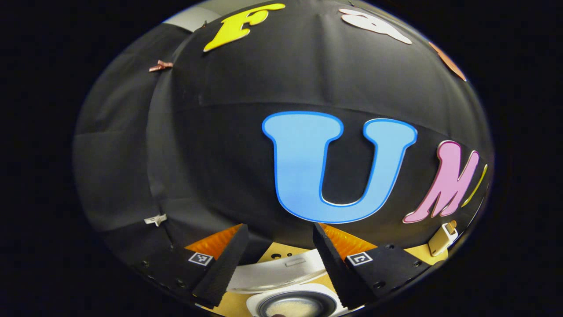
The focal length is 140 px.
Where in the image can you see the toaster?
[442, 240]

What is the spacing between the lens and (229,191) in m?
0.421

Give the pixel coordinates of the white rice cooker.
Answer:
(281, 270)

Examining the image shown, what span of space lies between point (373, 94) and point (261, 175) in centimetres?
34.1

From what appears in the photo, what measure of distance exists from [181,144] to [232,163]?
0.242m

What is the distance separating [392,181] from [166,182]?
2.371ft

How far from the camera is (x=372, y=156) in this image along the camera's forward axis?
0.844 ft

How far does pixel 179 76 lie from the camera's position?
325mm

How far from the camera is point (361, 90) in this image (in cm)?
21.6

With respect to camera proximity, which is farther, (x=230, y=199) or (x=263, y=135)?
(x=230, y=199)

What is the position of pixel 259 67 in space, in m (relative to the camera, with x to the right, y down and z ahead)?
(-0.052, -0.255, 0.258)

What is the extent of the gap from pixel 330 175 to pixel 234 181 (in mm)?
268

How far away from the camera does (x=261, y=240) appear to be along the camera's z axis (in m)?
0.524

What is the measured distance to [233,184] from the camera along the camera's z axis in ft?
1.322

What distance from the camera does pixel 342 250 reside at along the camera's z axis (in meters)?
0.079

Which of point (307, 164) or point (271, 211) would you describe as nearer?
point (307, 164)

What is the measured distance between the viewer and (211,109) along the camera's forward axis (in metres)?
0.333

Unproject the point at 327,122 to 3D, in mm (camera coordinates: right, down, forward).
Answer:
(91, -92, 263)

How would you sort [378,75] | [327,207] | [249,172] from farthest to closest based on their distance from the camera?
[249,172]
[327,207]
[378,75]
